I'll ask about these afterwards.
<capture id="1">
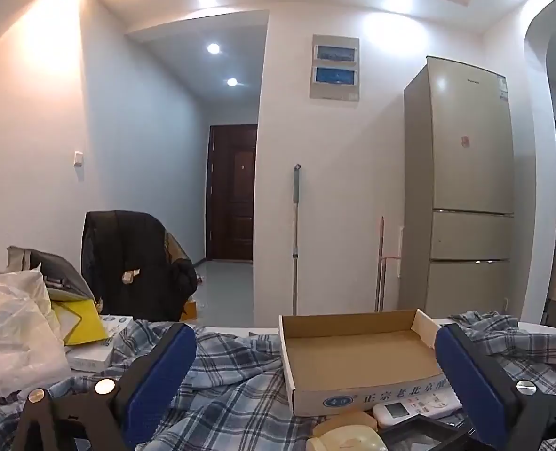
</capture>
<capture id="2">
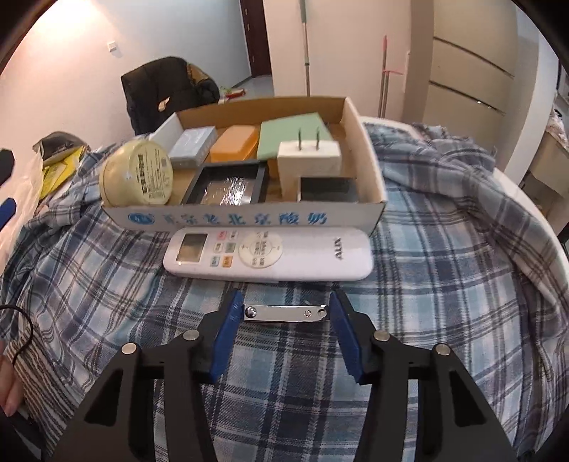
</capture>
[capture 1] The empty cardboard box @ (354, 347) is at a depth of 39.9 cm.
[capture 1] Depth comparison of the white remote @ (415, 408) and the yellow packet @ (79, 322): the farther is the yellow packet.
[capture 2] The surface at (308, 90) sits 125.8 cm from the camera.
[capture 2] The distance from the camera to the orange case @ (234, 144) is 21.1 cm.
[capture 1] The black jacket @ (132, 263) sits 134.1 cm from the camera.
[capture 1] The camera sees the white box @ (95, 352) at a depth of 32.0 cm.
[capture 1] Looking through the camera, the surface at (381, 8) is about 160.2 cm away.
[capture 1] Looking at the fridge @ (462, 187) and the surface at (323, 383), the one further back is the fridge @ (462, 187).
